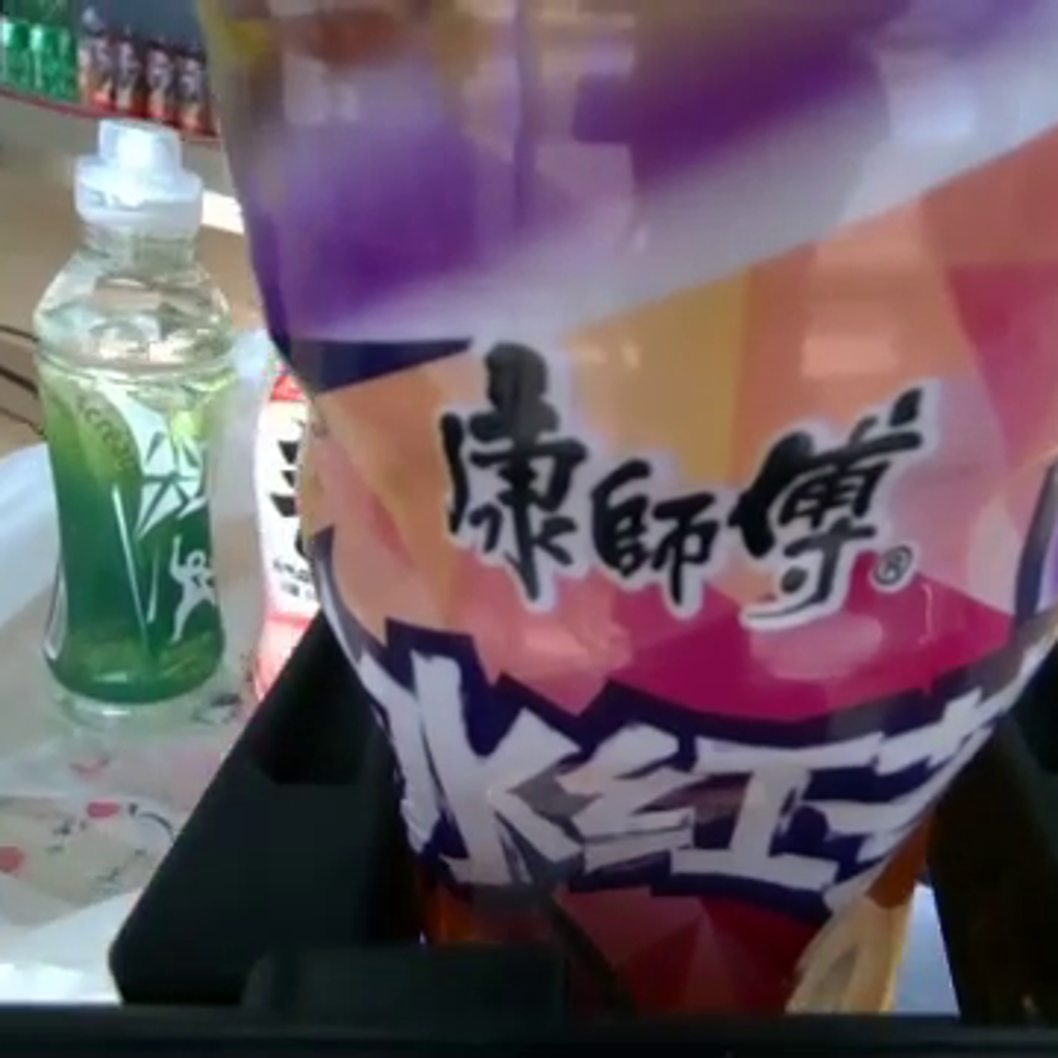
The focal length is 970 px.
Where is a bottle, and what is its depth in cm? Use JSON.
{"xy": [136, 362], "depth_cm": 32.0}
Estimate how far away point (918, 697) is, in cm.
6.8
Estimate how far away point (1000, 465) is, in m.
0.06
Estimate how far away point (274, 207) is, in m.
0.06
